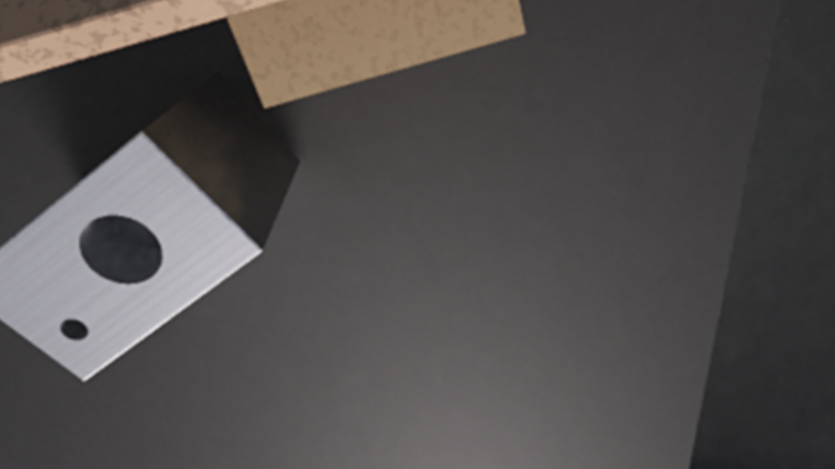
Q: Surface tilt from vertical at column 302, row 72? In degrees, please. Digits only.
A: 90
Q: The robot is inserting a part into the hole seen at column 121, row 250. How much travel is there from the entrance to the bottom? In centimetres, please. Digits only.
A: 2.1
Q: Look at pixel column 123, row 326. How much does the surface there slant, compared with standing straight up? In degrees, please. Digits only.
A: 90
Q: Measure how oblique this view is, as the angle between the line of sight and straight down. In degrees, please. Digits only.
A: 26
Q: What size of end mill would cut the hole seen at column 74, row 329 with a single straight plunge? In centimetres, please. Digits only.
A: 0.7
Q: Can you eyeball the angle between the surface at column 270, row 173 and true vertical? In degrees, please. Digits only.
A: 0
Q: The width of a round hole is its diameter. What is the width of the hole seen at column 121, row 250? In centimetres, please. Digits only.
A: 2.1
